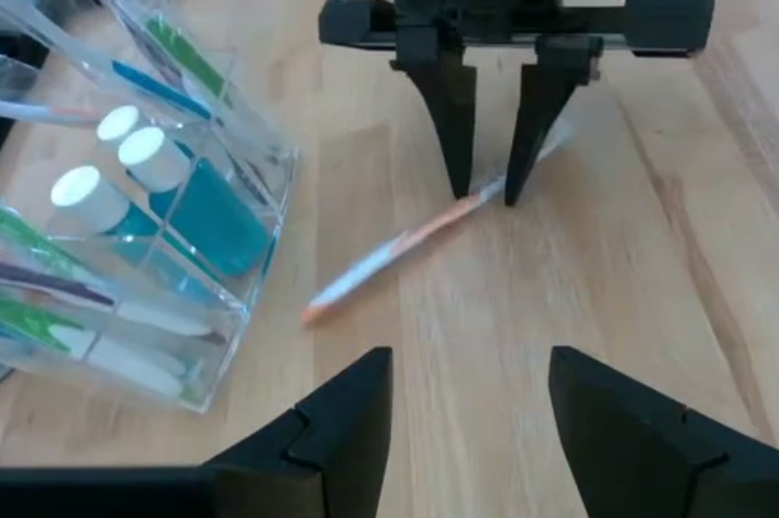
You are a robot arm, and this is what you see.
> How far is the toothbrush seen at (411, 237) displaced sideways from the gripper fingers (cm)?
Looks like 1.8 cm to the left.
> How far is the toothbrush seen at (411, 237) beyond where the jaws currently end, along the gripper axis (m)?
Roughly 0.165 m ahead of the tips.
